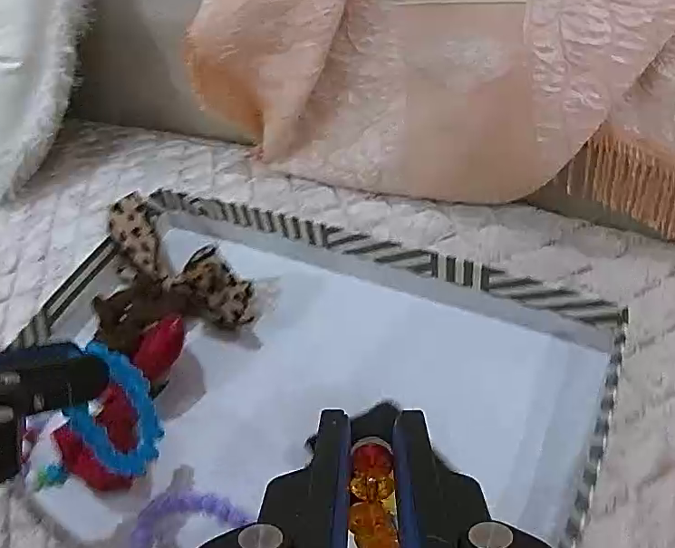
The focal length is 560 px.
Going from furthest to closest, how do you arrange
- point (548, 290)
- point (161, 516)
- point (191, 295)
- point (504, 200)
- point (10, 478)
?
1. point (504, 200)
2. point (191, 295)
3. point (548, 290)
4. point (161, 516)
5. point (10, 478)

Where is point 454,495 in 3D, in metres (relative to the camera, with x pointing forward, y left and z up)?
(0.086, -0.019, -0.037)

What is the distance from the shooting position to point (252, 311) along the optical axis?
31.4cm

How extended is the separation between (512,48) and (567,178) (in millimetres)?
92

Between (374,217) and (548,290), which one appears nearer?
(548,290)

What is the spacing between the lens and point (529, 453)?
0.250m

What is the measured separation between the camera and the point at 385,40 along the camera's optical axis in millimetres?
356

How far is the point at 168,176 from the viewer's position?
1.624 ft

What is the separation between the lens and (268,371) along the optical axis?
12.26 inches

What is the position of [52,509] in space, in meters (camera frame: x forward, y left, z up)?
(0.267, 0.163, -0.132)

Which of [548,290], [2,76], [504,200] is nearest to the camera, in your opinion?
[548,290]

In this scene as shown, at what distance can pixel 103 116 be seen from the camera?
0.618m

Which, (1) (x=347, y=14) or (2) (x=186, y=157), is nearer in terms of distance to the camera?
(1) (x=347, y=14)

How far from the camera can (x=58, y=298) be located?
1.119ft

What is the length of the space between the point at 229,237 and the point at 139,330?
0.328 ft

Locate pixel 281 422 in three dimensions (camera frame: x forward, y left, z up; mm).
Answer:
(287, 30, -78)

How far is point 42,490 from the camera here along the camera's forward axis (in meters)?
0.276

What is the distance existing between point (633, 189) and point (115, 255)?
0.347 meters

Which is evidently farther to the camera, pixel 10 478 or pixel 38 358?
pixel 38 358

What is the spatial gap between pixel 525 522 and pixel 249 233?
0.827ft

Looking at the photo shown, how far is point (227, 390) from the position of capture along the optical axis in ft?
1.005

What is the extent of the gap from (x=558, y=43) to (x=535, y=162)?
0.078 m

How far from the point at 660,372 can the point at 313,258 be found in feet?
0.728
